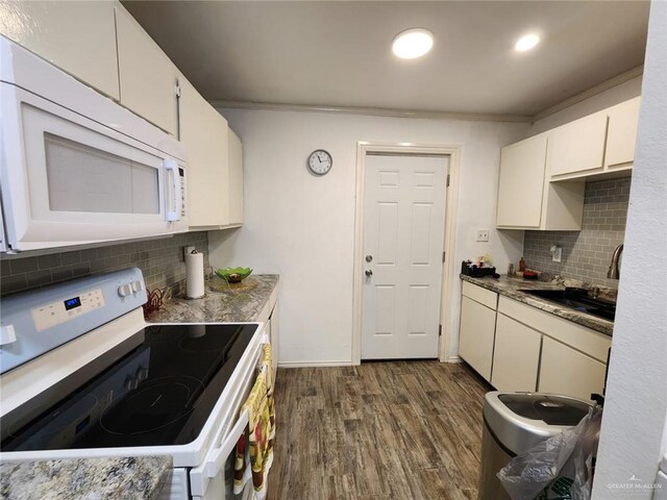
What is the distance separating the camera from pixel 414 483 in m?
1.50

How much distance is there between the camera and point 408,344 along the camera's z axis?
111 inches

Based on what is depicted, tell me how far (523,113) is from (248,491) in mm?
3324

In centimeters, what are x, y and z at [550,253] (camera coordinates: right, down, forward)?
(190, 3, 245)

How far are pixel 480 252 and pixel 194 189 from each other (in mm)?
2538

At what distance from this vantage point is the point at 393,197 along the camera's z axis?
2658 millimetres

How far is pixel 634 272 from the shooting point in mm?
580

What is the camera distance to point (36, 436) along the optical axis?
0.64 meters

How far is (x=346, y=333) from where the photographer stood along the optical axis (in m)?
2.69

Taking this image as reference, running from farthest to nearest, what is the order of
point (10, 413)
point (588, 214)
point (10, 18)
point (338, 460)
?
point (588, 214) > point (338, 460) > point (10, 413) > point (10, 18)

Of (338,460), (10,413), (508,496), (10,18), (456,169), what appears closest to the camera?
(10,18)

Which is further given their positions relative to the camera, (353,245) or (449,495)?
(353,245)

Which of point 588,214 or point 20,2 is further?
point 588,214

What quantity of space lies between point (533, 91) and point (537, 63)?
1.45 feet

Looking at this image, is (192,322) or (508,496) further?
(192,322)

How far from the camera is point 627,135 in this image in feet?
5.16

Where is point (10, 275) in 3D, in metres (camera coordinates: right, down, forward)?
(-0.97, 0.08, 0.84)

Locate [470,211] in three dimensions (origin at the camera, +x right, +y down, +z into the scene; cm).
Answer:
(132, -37, 268)

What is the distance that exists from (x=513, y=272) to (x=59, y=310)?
10.4ft

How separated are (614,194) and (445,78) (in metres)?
1.43

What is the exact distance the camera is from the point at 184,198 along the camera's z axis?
116 centimetres

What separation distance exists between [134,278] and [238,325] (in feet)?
1.58

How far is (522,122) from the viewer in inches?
104
